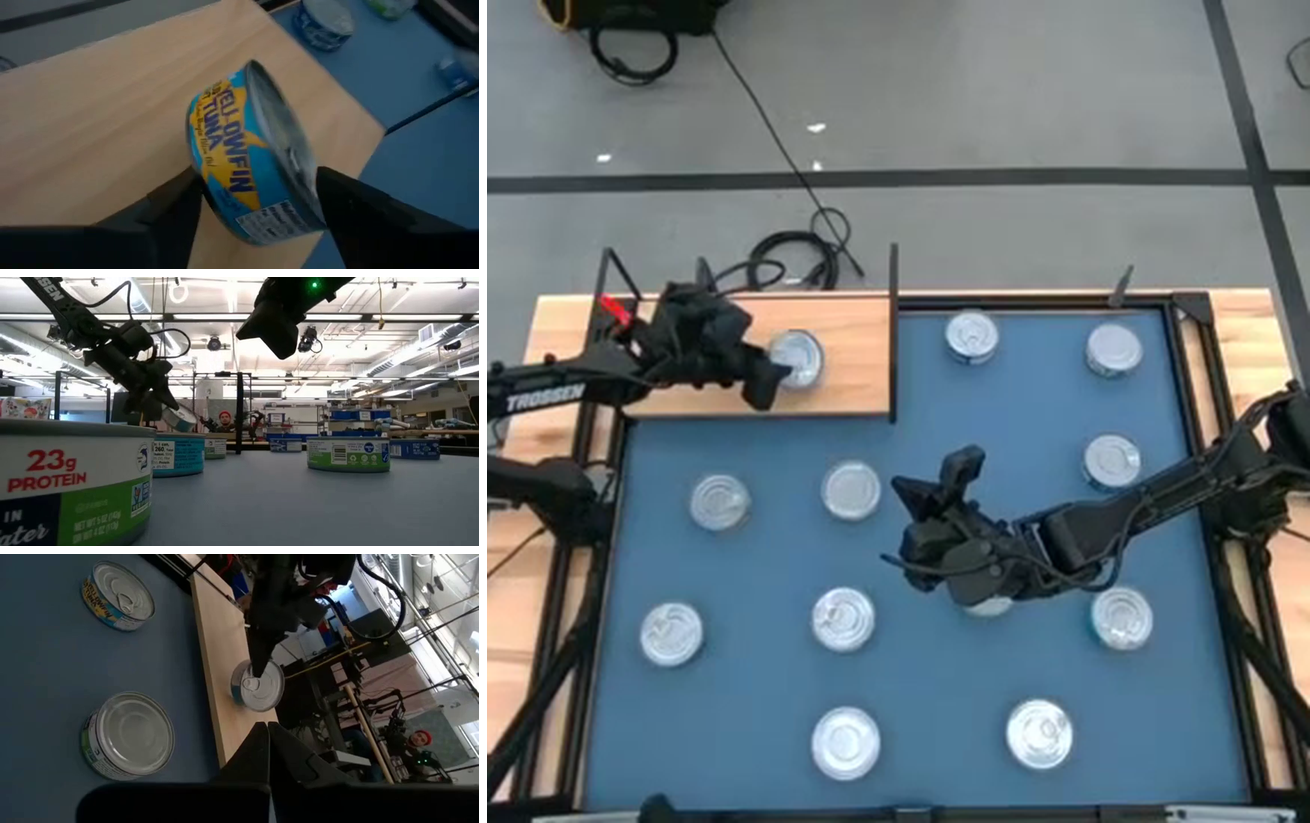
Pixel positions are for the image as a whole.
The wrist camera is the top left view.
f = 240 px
The camera sees the yellowfin tuna tin at (251, 152) at a depth of 8.2 cm.
Pixel (76, 205) sits 11.9 cm from the camera.
The camera sees pixel (271, 169) at a depth of 8.0 cm.
The depth of pixel (296, 75) minus the depth of pixel (242, 104) comes out to 13.3 cm.
